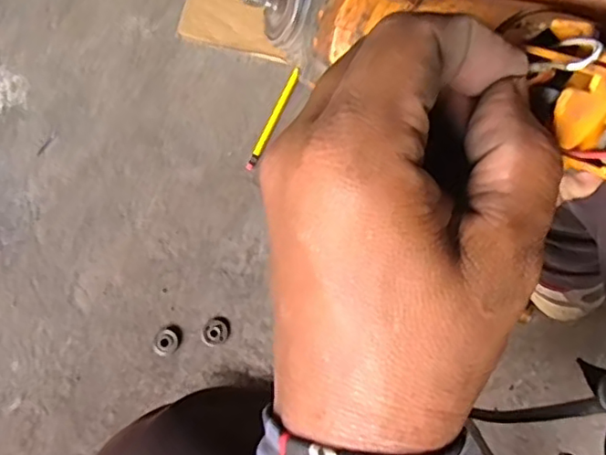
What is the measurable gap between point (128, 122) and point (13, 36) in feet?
0.655

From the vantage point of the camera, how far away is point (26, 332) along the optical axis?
0.690 m

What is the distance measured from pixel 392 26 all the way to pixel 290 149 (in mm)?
42

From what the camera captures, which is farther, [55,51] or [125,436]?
[55,51]

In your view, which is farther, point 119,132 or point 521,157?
point 119,132

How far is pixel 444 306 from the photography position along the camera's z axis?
0.143 meters

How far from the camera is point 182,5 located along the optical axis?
30.66 inches

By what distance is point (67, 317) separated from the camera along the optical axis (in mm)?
694

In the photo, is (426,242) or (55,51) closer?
(426,242)

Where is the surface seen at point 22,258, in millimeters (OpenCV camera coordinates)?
(-335, 36, 709)

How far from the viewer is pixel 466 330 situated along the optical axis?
0.477 ft

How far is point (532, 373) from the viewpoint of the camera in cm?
67.9

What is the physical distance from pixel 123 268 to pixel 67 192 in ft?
0.397

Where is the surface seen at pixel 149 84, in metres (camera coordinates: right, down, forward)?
(-0.197, -0.183, 0.759)

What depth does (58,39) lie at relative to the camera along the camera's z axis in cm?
77.5

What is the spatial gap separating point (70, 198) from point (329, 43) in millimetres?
549

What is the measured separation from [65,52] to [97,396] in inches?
17.17

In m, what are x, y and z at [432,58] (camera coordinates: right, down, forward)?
(0.033, -0.043, 0.153)

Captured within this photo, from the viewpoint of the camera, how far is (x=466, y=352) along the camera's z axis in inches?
5.78

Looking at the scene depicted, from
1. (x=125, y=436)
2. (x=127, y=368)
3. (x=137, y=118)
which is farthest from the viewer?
(x=137, y=118)

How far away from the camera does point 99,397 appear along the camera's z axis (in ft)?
2.204

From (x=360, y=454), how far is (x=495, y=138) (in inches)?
3.55

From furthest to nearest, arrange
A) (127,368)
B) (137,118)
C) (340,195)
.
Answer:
(137,118)
(127,368)
(340,195)
